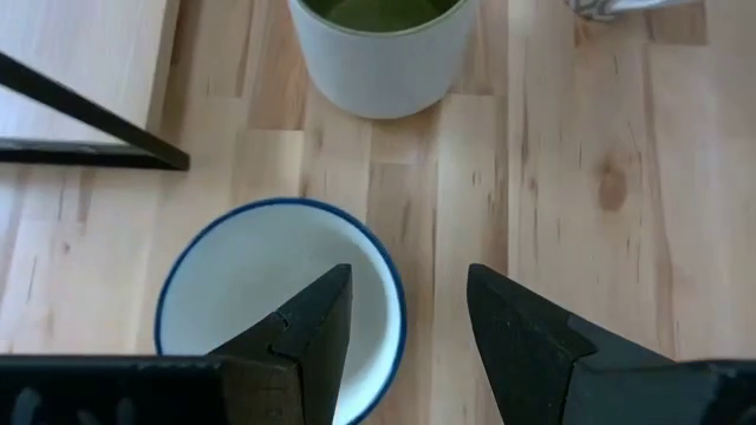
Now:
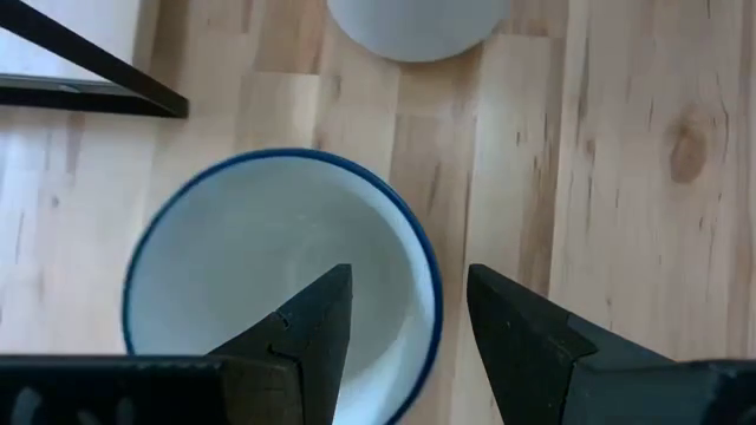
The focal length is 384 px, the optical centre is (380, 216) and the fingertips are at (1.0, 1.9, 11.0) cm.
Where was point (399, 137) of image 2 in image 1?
[373, 181]
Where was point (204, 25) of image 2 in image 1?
[204, 93]
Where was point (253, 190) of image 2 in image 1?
[259, 230]
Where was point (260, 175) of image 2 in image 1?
[264, 220]
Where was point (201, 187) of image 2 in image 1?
[220, 229]
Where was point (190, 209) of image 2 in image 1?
[208, 251]
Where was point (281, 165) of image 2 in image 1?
[281, 212]
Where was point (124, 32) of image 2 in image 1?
[140, 105]
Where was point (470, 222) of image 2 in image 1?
[437, 250]
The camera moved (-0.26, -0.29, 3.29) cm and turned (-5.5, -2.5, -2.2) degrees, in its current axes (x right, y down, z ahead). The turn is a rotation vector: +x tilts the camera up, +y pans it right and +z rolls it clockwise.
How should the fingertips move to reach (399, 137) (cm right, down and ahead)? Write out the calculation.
Same point in image 1: (373, 181)
Lens distortion: small
Without the rotation = (373, 181) rotated by (5.5, 2.5, 2.2) degrees = (392, 143)
Shift in x = 392 - 399 = -7 px, too small to triangulate
Depth ≈ 20.6 cm
Right of the camera = (x - centre x) * depth / focal length = (399 - 380) * 20.6 / 384 = 1.0 cm
Down from the camera = (y - centre y) * depth / focal length = (137 - 216) * 20.6 / 384 = -4.2 cm
Offset = (right, down, depth) - fingertips = (1.0, -4.2, 20.6) - (1.0, 1.9, 11.0) = (0.0, -6.1, 9.6) cm
Would the fingertips close on that exact spot? no
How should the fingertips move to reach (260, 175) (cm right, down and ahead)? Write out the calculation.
Same point in image 1: (264, 220)
Lens distortion: small
Without the rotation = (264, 220) rotated by (5.5, 2.5, 2.2) degrees = (282, 179)
Shift in x = 282 - 260 = 22 px
Pixels from centre = 282 - 380 = -98 px
Depth = (focal length * move right - pixels from centre * move ahead) / shift = (384 * (-0.26) - (-98) * 3.29) / 22 = (-99.84 - (-322.42)) / 22 = 222.58 / 22 = 10.1 cm
Right of the camera = (x - centre x) * depth / focal length = (260 - 380) * 10.1 / 384 = -3.2 cm
Down from the camera = (y - centre y) * depth / focal length = (175 - 216) * 10.1 / 384 = -1.1 cm
Offset = (right, down, depth) - fingertips = (-3.2, -1.1, 10.1) - (1.0, 1.9, 11.0) = (-4.2, -3.0, -0.9) cm
Would the fingertips close on that exact spot? no
